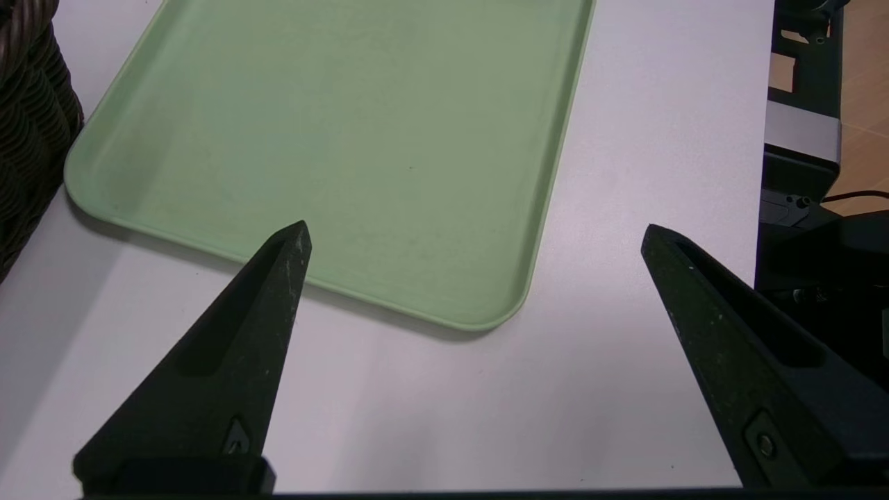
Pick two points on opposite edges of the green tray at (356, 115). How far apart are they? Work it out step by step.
Actual size: about 27.4 cm
Edge pixels: (121, 71), (554, 171)
Size in the image = sqrt((554 - 121)^2 + (171 - 71)^2) = 444 px
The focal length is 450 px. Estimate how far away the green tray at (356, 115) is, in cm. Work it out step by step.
Depth = focal length * actual size / size in the image = 450 * 27.4 / 444 = 27.8 cm
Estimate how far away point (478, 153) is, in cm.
28.4
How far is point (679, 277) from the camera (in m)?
0.10
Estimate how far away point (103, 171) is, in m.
0.26
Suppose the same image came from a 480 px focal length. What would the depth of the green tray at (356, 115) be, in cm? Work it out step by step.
Depth = focal length * actual size / size in the image = 480 * 27.4 / 444 = 29.6 cm
